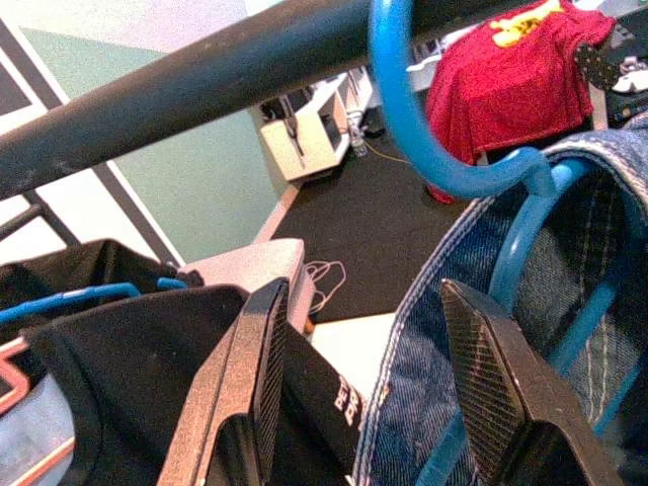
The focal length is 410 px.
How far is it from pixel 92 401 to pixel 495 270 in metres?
0.272

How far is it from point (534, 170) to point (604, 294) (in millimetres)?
57

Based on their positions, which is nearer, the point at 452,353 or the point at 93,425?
the point at 452,353

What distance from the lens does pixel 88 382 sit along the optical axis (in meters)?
0.266

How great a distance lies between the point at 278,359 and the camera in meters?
0.090

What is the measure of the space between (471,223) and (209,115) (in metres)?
0.089

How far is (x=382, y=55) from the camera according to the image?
0.282ft

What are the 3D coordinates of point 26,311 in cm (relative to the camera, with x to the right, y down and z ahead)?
(-21.5, 5.4, 29.6)

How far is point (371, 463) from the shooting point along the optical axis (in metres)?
0.135

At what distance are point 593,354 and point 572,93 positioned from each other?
57.39 inches

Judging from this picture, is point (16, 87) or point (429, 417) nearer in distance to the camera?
point (429, 417)

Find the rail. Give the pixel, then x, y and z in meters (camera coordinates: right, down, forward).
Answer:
[204, 76], at (-0.035, -0.047, 0.119)

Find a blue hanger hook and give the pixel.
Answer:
(405, 112)

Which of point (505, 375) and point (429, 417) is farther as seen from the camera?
point (429, 417)

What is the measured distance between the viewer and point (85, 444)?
0.895ft

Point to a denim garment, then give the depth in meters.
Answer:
(435, 345), 0.142 meters

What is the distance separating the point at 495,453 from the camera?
0.246 ft

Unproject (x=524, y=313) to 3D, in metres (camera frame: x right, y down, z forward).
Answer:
(0.070, 0.027, 0.141)

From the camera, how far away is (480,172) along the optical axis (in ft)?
0.306

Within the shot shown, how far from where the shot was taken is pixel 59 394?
0.276 metres
